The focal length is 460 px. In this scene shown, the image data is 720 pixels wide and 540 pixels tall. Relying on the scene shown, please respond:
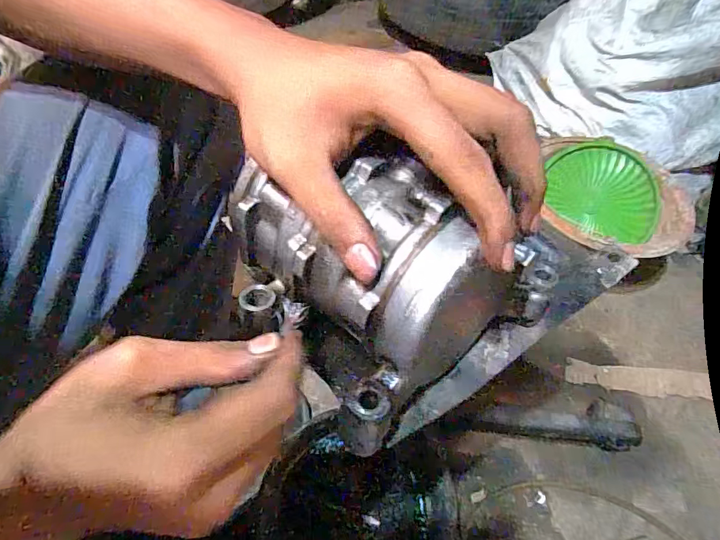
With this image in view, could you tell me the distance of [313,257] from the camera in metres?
0.212

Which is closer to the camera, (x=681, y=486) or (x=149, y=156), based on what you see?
(x=149, y=156)

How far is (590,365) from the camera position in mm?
713

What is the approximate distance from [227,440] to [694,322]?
86.4 centimetres

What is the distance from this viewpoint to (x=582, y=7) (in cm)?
80.9

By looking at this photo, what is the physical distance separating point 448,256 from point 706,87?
0.873m

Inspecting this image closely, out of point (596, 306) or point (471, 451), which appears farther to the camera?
point (596, 306)

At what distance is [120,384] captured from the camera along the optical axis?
7.16 inches

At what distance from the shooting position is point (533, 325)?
0.913ft

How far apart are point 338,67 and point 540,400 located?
0.564m

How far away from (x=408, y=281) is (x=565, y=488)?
580 mm

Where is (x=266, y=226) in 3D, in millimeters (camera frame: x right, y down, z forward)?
(-49, -23, 241)

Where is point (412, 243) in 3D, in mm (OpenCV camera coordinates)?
(22, -11, 192)

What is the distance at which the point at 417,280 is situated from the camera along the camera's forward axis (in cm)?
18.4

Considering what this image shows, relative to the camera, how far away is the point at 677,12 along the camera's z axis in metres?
0.756

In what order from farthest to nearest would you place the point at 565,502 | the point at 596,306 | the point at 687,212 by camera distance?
the point at 596,306 → the point at 687,212 → the point at 565,502

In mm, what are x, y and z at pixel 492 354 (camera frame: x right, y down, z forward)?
(76, 49, 262)

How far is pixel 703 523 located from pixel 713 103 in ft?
2.183

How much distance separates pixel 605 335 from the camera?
744 millimetres

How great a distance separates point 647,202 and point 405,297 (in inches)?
29.00

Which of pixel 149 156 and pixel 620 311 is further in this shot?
pixel 620 311

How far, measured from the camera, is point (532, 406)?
0.603 m

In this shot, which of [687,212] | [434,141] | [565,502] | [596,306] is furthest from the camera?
[596,306]
